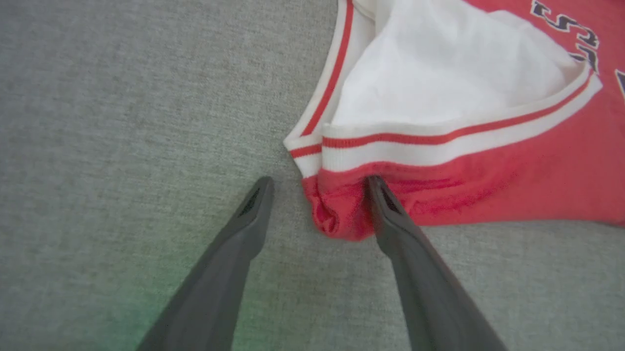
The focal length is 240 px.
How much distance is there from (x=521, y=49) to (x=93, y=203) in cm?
19.8

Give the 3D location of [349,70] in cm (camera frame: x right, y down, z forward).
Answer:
(1.7, -4.5, 11.0)

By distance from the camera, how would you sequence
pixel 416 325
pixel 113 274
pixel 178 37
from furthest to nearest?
pixel 178 37 → pixel 113 274 → pixel 416 325

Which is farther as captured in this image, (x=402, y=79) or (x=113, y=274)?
(x=402, y=79)

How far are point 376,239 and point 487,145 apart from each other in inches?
2.76

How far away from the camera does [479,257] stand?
0.102 metres

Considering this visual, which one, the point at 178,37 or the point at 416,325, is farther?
the point at 178,37

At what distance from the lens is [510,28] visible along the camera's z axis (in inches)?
4.46

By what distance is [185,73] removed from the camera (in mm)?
99

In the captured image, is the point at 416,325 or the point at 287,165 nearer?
the point at 416,325

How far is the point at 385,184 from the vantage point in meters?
0.095

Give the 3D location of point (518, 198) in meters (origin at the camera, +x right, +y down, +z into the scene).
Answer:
(0.093, 0.014, 0.104)

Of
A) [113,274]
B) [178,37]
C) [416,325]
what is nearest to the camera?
[416,325]

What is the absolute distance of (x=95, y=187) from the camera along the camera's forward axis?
3.34 inches

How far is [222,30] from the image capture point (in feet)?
0.349

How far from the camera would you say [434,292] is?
5.9 centimetres

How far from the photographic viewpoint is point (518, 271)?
10.4cm

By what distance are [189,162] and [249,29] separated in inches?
2.64

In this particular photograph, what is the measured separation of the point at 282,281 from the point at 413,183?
0.066 meters

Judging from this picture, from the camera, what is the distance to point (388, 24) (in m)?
0.107

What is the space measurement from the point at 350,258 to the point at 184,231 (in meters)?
0.063

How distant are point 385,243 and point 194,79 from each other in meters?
0.100

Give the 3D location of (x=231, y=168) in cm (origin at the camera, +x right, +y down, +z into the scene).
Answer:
(-3.2, 0.1, 9.3)
